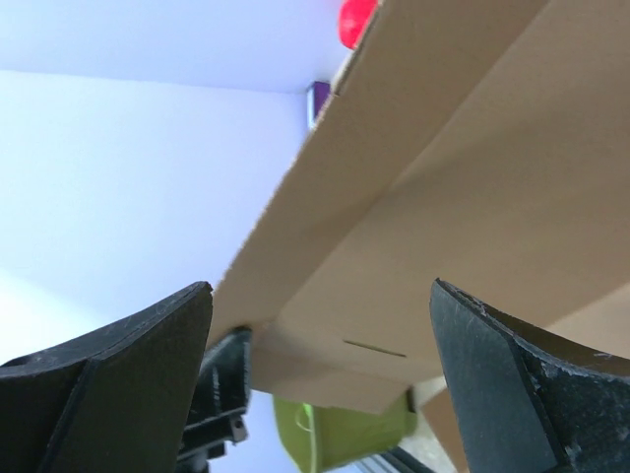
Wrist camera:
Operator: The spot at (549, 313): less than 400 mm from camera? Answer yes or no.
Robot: Yes.
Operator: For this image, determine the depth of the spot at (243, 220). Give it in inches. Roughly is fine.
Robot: 32 in.
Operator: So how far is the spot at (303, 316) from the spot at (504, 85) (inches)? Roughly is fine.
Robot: 7 in.
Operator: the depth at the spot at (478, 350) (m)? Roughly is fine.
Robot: 0.10 m.
